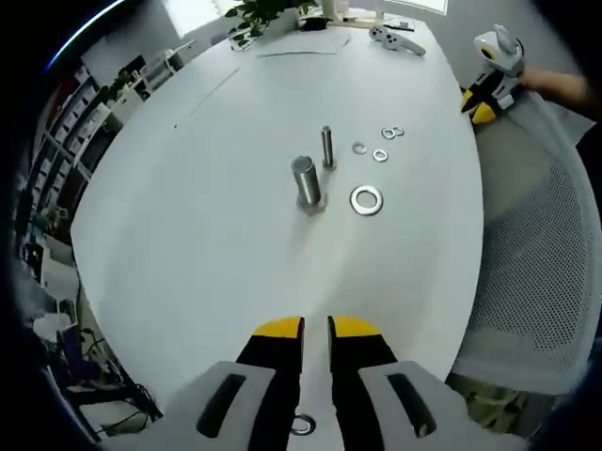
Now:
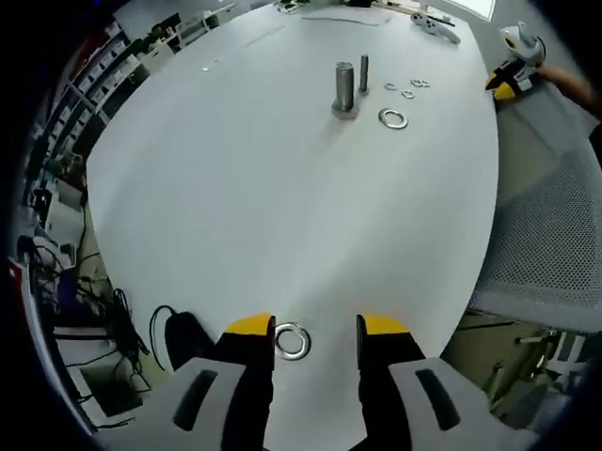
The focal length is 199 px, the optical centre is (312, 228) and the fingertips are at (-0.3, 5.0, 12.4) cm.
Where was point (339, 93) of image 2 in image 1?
[302, 193]
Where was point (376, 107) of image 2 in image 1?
[346, 187]
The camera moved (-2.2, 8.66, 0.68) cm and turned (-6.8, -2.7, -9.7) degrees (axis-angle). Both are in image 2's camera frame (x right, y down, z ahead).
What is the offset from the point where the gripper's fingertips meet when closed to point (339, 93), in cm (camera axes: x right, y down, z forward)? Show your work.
Same point in image 1: (302, 193)
Lens distortion: too large to triangulate
Estimated depth ≈ 17.5 cm
Right of the camera ≈ 2.8 cm
Down from the camera ≈ -14.4 cm
From the fingertips = (right, down, depth) − fingertips = (2.8, -14.4, 17.5) − (-0.3, 5.0, 12.4) = (3.1, -19.4, 5.1) cm
Between the fingers? no
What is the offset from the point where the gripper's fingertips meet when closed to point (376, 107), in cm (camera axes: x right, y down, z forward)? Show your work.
Same point in image 1: (346, 187)
Lens distortion: too large to triangulate
Estimated depth ≈ 20.7 cm
Right of the camera ≈ 8.1 cm
Down from the camera ≈ -15.2 cm
From the fingertips = (right, down, depth) − fingertips = (8.1, -15.2, 20.7) − (-0.3, 5.0, 12.4) = (8.4, -20.2, 8.3) cm
Between the fingers? no
